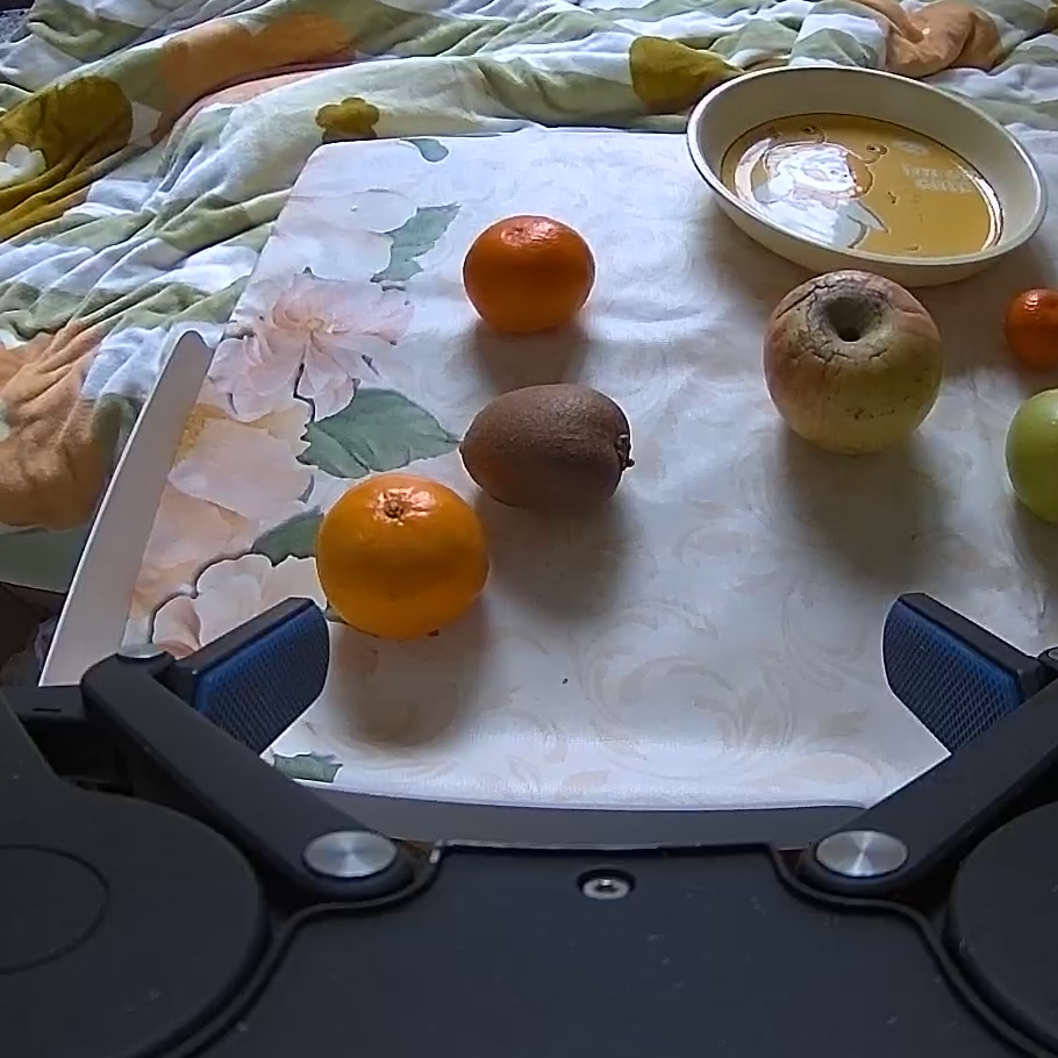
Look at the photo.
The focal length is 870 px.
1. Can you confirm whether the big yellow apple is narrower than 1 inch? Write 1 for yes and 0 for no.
0
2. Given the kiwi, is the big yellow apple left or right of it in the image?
Right
